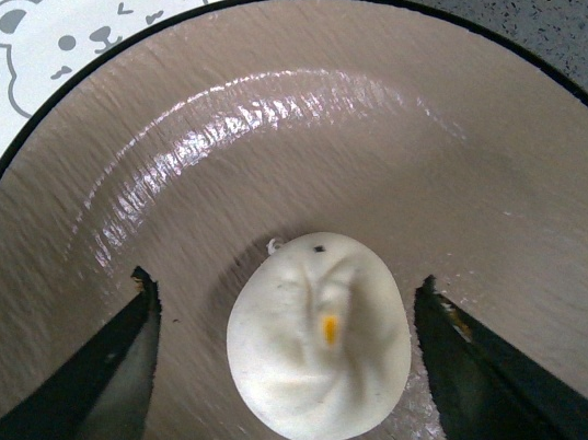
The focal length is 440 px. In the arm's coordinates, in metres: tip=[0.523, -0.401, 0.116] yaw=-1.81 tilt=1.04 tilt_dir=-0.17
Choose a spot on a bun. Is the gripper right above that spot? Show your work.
Bun: pixel (320, 338)
Going straight down, the gripper lands at: (284, 327)
Gap right in the image: about 0.009 m
Gap up in the image: about -0.003 m
Image right, in the arm's axes = (cos(yaw), sin(yaw)) = (cos(-1.81), sin(-1.81)) = (-0.237, -0.972)
Image up, in the arm's axes = (-sin(yaw), cos(yaw)) = (0.972, -0.237)
Move = gap right * image right + gap up * image up = 0.009 * (-0.237, -0.972) + (-0.003) * (0.972, -0.237) = (-0.005, -0.008) m
New position = tip + move = (0.523, -0.401) + (-0.005, -0.008) = (0.518, -0.409) m
Distance to move = sqrt((-0.005)^2 + (-0.008)^2) = 0.009 m
Lined up (within 0.02 m)? 0.009 < 0.02, so yes
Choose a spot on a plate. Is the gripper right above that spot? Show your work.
Plate: pixel (332, 127)
Going straight down, the gripper lands at: (284, 327)
Gap right in the image: about 0.021 m
Gap up in the image: about 0.079 m
Image right, in the arm's axes = (cos(yaw), sin(yaw)) = (cos(-1.81), sin(-1.81)) = (-0.237, -0.972)
Image up, in the arm's axes = (-sin(yaw), cos(yaw)) = (0.972, -0.237)
Move = gap right * image right + gap up * image up = 0.021 * (-0.237, -0.972) + 0.079 * (0.972, -0.237) = (0.072, -0.039) m
New position = tip + move = (0.523, -0.401) + (0.072, -0.039) = (0.595, -0.440) m
Distance to move = sqrt(0.072^2 + (-0.039)^2) = 0.082 m
Lined up (within 0.02 m)? 0.082 >= 0.02, so no
